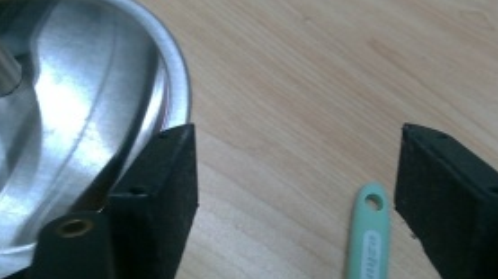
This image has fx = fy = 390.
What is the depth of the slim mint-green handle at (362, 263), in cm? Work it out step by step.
True size ≈ 1.5 cm
Opposite edges: (349, 262), (386, 265)
Size in the image = √((386 − 349)² + (265 − 262)²) = 37 px
Distance from the camera = focal length × true size ÷ size in the image = 390 × 1.5 ÷ 37 = 15.8 cm
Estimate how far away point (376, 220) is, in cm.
15.8
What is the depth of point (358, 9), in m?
0.22
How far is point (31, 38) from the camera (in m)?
0.18
